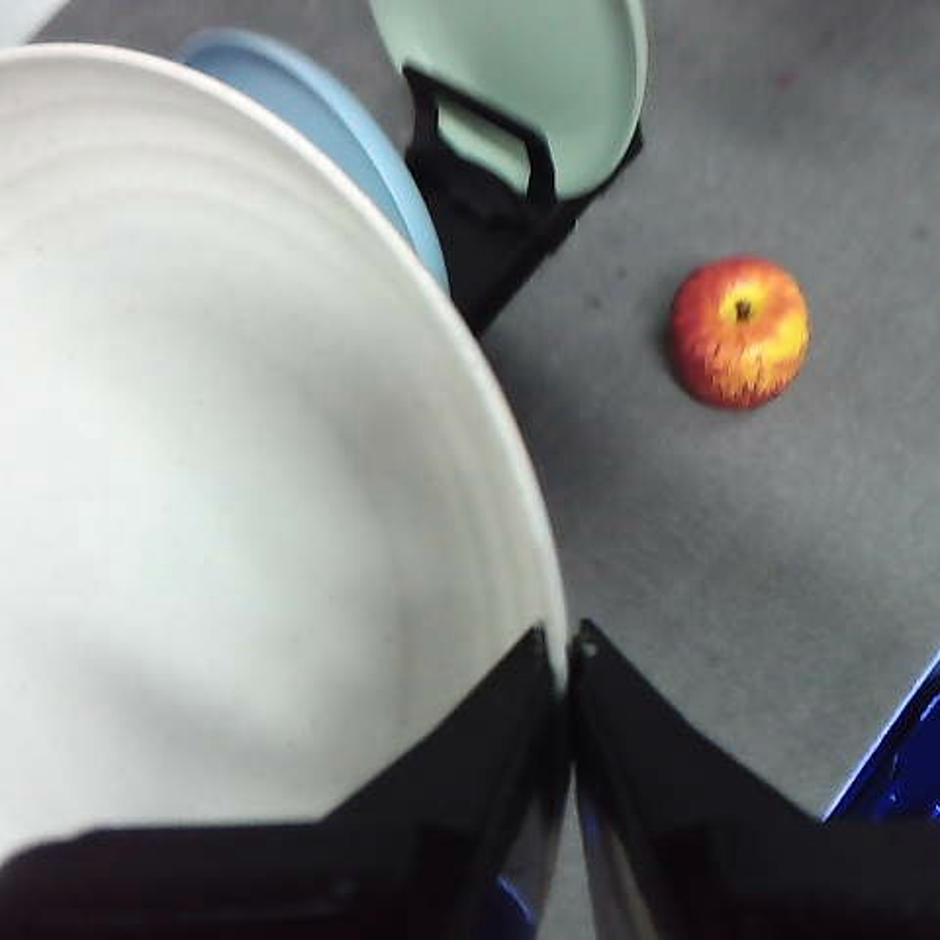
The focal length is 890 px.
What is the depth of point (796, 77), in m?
0.544
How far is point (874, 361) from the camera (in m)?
0.472
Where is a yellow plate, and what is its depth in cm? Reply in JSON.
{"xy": [177, 449], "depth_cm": 18.2}
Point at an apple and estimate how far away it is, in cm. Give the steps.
Location: (741, 331)
Edges: (740, 257), (740, 408)
Size in pixels = 408 - 257 = 151 px
Actual size: about 7.8 cm
Depth = focal length * actual size / size in pixels = 890 * 7.8 / 151 = 46.0 cm
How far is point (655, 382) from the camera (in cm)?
49.6
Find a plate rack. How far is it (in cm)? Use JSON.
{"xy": [490, 216], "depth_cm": 52.9}
